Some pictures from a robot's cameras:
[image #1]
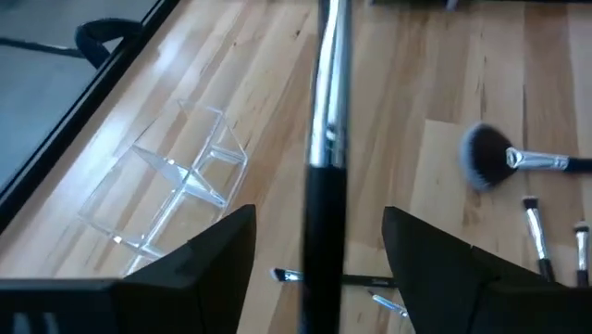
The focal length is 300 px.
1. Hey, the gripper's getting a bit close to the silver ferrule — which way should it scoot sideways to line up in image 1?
right
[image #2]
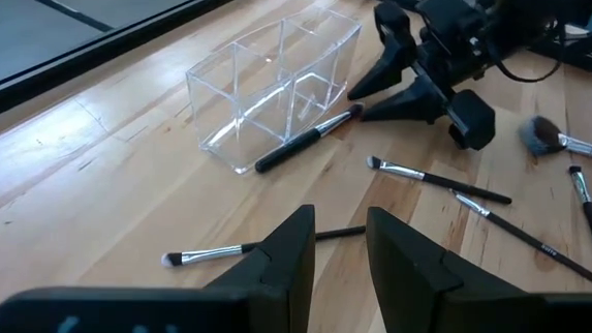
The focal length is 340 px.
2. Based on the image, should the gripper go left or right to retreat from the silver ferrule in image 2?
left
